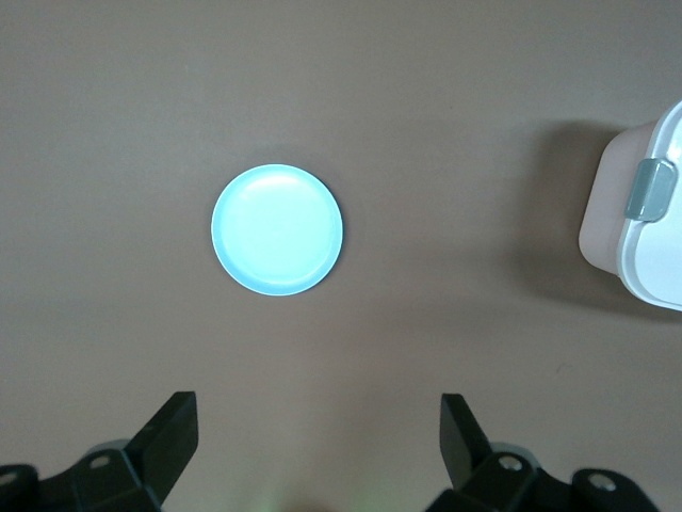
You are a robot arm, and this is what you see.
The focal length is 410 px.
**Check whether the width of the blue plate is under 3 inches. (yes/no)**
No.

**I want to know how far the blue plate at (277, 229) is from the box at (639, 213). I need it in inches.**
17.3 inches.

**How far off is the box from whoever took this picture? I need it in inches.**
17.1 inches.

